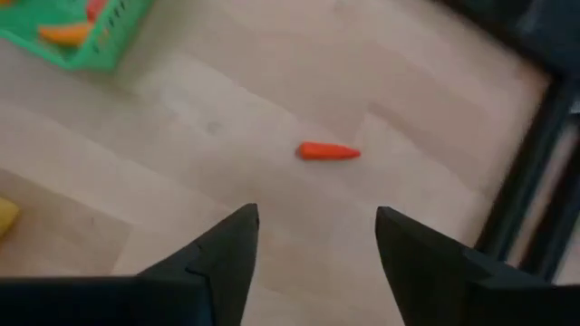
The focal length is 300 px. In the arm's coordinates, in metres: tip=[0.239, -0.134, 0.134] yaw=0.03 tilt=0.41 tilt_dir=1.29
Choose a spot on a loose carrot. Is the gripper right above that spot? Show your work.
Loose carrot: pixel (330, 151)
Where the gripper would land: (282, 192)
Offset right in the picture ≈ 0.040 m
Offset up in the picture ≈ 0.035 m
Picture right, in the arm's axes = (cos(yaw), sin(yaw)) = (cos(0.03), sin(0.03)) = (1.000, 0.030)
Picture up, in the arm's axes = (-sin(yaw), cos(yaw)) = (-0.030, 1.000)
Move = offset right * picture right + offset up * picture up = 0.040 * (1.000, 0.030) + 0.035 * (-0.030, 1.000) = (0.039, 0.036) m
New position = tip + move = (0.239, -0.134) + (0.039, 0.036) = (0.278, -0.098) m
Length of the move = sqrt(0.039^2 + 0.036^2) = 0.053 m
Lined up (within 0.02 m)? 0.053 >= 0.02, so no
